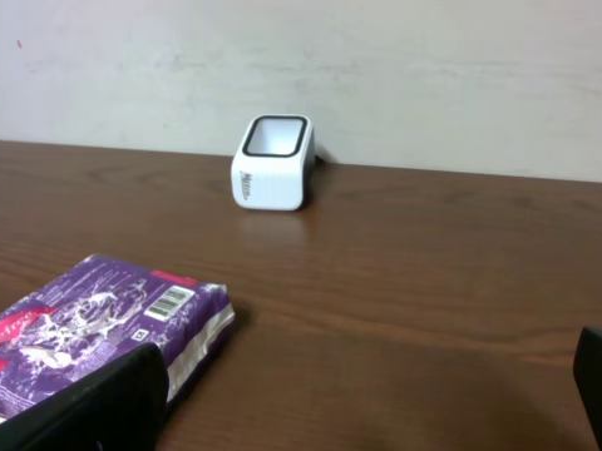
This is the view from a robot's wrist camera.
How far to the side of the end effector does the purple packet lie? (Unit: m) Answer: Left by 0.16 m.
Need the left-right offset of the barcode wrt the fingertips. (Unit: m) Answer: Left by 0.13 m.
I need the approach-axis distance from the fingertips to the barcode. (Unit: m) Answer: 0.15 m.
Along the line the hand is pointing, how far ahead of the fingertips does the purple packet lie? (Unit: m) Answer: 0.15 m.
